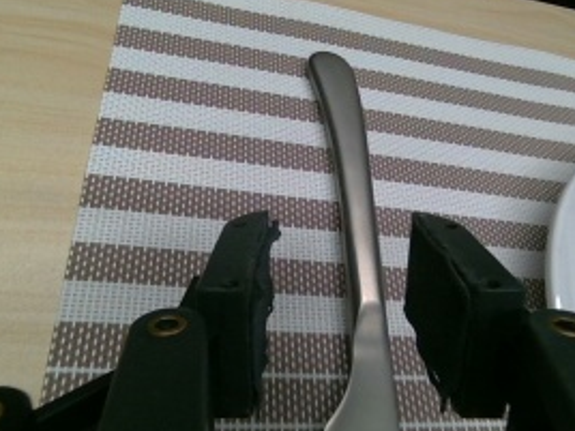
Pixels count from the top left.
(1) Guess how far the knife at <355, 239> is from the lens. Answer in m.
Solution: Estimated at 0.146 meters.
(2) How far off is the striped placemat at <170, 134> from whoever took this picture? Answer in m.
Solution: It's 0.156 meters away.
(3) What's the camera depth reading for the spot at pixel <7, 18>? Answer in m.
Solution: Its depth is about 0.166 meters.
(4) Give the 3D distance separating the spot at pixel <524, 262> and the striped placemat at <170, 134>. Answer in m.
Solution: Just about 0.130 meters.
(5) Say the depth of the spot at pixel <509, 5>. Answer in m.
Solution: Its depth is about 0.251 meters.
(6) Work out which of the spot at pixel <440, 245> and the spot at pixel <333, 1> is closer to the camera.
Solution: The spot at pixel <440, 245> is closer.
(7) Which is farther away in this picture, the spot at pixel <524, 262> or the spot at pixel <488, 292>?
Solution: The spot at pixel <524, 262> is deeper.
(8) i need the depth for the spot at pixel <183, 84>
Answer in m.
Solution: Maybe 0.168 meters.
